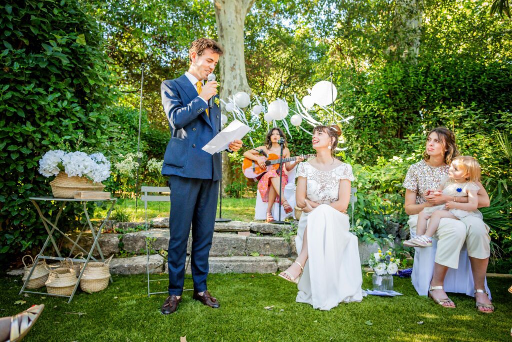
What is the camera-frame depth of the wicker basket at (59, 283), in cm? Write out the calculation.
Opposite edges: (45, 282), (77, 282)
Physical size across the view ≈ 27.1 cm
Apparent size = 77 − 45 = 32 px
Focal length ≈ 350 px
Depth = focal length × physical size ÷ apparent size = 350 × 27.1 ÷ 32 = 296.4 cm
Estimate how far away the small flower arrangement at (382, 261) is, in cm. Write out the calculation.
Opposite edges: (368, 261), (399, 261)
Physical size across the view ≈ 30.1 cm
Apparent size = 399 − 368 = 31 px
Depth = focal length × physical size ÷ apparent size = 350 × 30.1 ÷ 31 = 339.8 cm
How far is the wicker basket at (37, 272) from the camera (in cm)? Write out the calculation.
Opposite edges: (30, 255), (30, 289)
Physical size across the view ≈ 31.0 cm
Apparent size = 289 − 255 = 34 px
Depth = focal length × physical size ÷ apparent size = 350 × 31.0 ÷ 34 = 319.1 cm
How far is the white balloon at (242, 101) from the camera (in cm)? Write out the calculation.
Opposite edges: (233, 99), (250, 99)
Physical size across the view ≈ 27.6 cm
Apparent size = 250 − 233 = 17 px
Depth = focal length × physical size ÷ apparent size = 350 × 27.6 ÷ 17 = 568.2 cm
